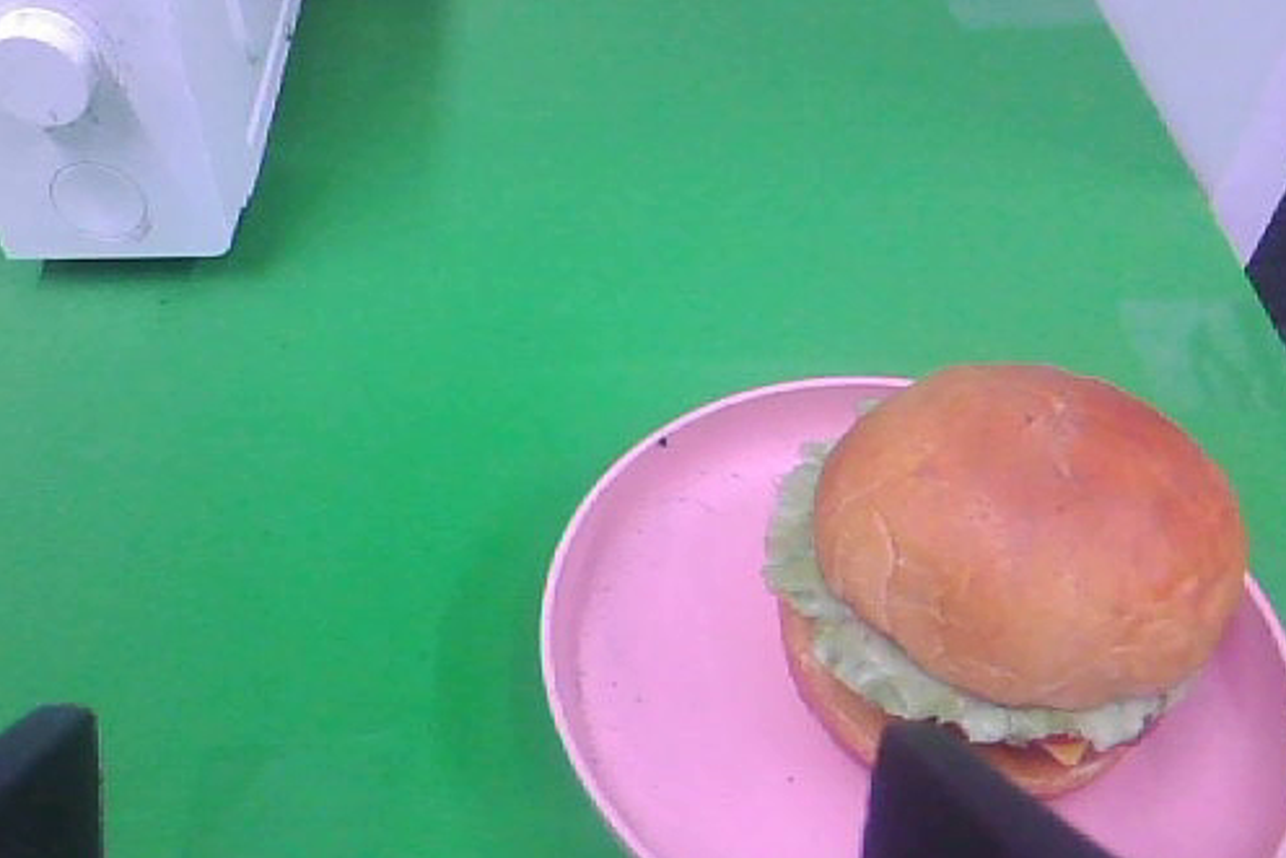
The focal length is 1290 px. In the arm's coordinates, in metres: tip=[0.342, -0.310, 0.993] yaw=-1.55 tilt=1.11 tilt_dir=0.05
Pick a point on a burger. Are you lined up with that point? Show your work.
Burger: at (1012, 574)
Where the gripper would land if it went straight down: below the image
Error right in the image ~ 0.116 m
Error up in the image ~ 0.125 m
Image right, in the arm's axes = (cos(yaw), sin(yaw)) = (cos(-1.55), sin(-1.55)) = (0.021, -1.000)
Image up, in the arm's axes = (-sin(yaw), cos(yaw)) = (1.000, 0.021)
Move = error right * image right + error up * image up = 0.116 * (0.021, -1.000) + 0.125 * (1.000, 0.021) = (0.127, -0.113) m
Goal = tip + move = (0.342, -0.310) + (0.127, -0.113) = (0.469, -0.423) m
Length of the move = sqrt(0.127**2 + (-0.113)**2) = 0.170 m
Lined up (within 0.02 m)? 0.170 >= 0.02, so no
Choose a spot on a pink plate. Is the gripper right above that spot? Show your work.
Pink plate: at (675, 675)
Where the gripper would land if it went straight down: below the image
Error right in the image ~ 0.048 m
Error up in the image ~ 0.158 m
Image right, in the arm's axes = (cos(yaw), sin(yaw)) = (cos(-1.55), sin(-1.55)) = (0.021, -1.000)
Image up, in the arm's axes = (-sin(yaw), cos(yaw)) = (1.000, 0.021)
Move = error right * image right + error up * image up = 0.048 * (0.021, -1.000) + 0.158 * (1.000, 0.021) = (0.159, -0.045) m
Goal = tip + move = (0.342, -0.310) + (0.159, -0.045) = (0.501, -0.355) m
Length of the move = sqrt(0.159**2 + (-0.045)**2) = 0.165 m
Lined up (within 0.02 m)? 0.165 >= 0.02, so no
